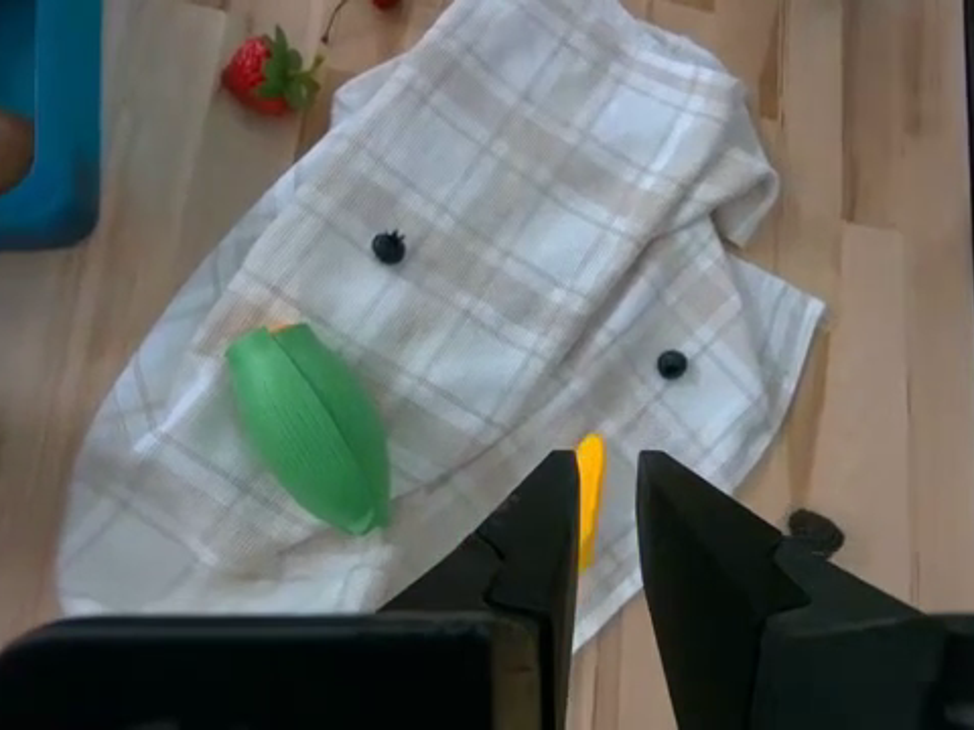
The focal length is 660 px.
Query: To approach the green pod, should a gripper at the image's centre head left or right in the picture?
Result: left
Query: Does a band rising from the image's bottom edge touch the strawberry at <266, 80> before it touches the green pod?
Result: no
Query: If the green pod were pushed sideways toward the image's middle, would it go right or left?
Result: right
